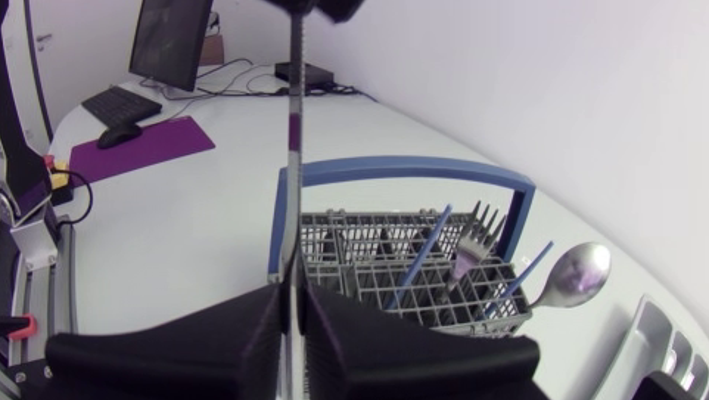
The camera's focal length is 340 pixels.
> Please compare the spot at 196,220 and the spot at 64,399 and say which is nearer to the camera.
The spot at 64,399.
> Can you see whether the spot at 350,132 or the spot at 208,43 is farther from the camera?
Farther: the spot at 208,43
> What is the Euclidean distance between the spot at 208,43 and the spot at 350,132?
About 1.766 m apart.
